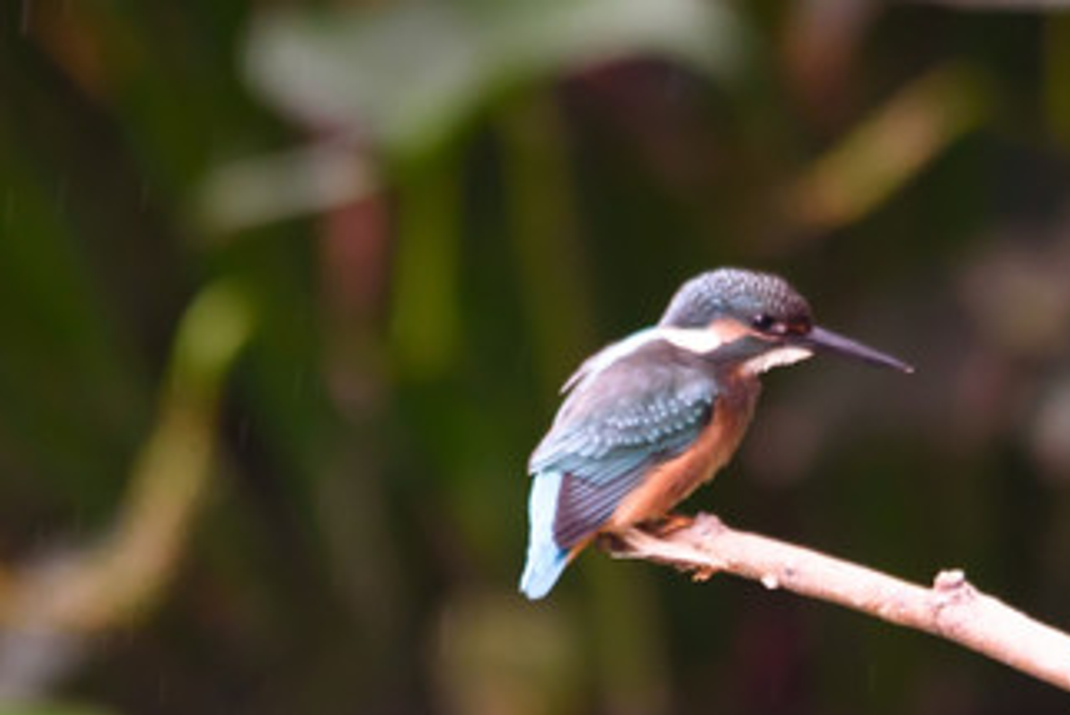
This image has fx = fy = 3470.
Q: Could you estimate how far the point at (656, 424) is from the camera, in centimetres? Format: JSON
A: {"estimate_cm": 98.9}
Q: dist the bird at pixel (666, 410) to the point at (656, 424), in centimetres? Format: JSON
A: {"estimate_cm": 0.7}
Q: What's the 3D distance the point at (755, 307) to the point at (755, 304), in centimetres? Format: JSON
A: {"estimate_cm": 0.1}
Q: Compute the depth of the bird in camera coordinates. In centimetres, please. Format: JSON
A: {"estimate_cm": 98.4}
